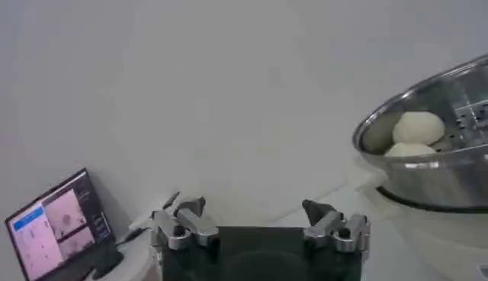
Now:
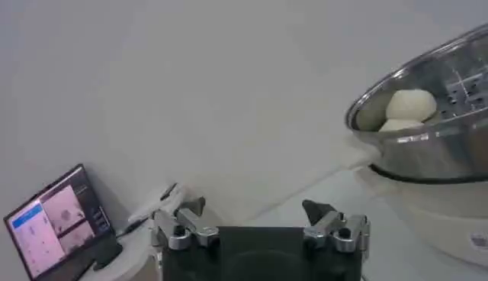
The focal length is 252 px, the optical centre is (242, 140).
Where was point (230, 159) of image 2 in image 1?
[234, 171]
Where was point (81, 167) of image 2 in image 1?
[85, 172]
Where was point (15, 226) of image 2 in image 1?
[16, 228]
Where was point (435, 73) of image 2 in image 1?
[444, 96]
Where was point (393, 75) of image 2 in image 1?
[402, 96]
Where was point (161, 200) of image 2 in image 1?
[163, 209]
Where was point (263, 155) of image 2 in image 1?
[267, 168]
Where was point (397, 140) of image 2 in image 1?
[405, 165]
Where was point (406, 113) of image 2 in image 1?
[414, 135]
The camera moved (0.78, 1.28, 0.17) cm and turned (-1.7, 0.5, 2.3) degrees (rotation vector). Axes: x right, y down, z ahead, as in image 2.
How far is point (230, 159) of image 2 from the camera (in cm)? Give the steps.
Same point in image 1: (234, 171)
Lens distortion: small
With the camera's turn undone = (234, 171) rotated by (1.7, -0.5, -2.3) degrees = (233, 164)
Disparity in y = 164 - 159 = 5 px, too small to triangulate
Estimated depth ≈ 77.1 cm
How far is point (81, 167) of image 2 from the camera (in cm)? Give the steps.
Same point in image 1: (85, 172)
Lens distortion: small
With the camera's turn undone = (85, 172) rotated by (1.7, -0.5, -2.3) degrees = (84, 171)
Disparity in y = 171 - 167 = 4 px, too small to triangulate
Estimated depth ≈ 78.6 cm
